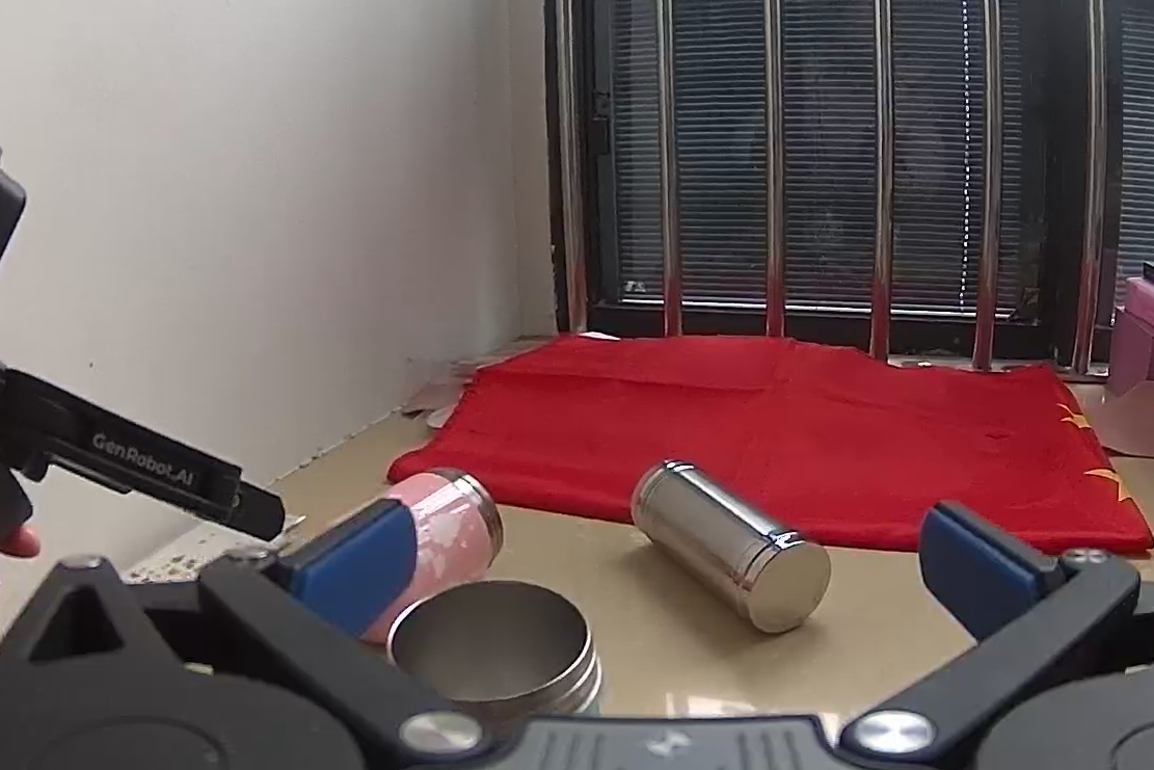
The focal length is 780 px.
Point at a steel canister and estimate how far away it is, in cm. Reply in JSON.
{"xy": [762, 565], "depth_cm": 42.6}
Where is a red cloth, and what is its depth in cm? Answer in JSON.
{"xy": [843, 444], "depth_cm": 66.1}
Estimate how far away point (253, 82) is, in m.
0.591
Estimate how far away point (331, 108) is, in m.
0.701
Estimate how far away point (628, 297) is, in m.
1.084
